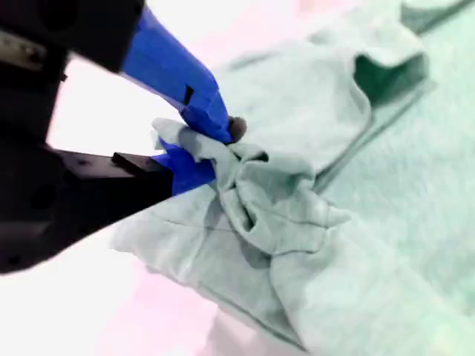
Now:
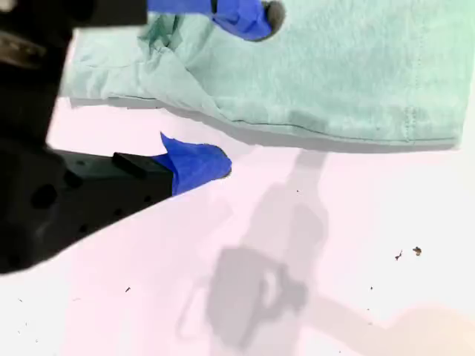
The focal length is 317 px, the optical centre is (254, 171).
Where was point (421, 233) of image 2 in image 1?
out of view
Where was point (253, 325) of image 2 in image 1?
out of view
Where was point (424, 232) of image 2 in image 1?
out of view
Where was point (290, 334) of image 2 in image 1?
out of view
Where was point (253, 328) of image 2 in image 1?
out of view
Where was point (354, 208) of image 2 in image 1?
out of view
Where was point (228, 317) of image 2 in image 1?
out of view
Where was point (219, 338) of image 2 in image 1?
out of view
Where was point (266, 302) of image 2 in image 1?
out of view
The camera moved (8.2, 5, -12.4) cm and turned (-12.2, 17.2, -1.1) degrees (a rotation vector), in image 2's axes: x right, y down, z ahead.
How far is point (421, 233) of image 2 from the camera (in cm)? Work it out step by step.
Same point in image 1: out of view, so can't triangulate
Estimated depth ≈ 12.8 cm
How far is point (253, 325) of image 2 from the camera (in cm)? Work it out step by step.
Same point in image 1: out of view, so can't triangulate
Estimated depth ≈ 15.4 cm
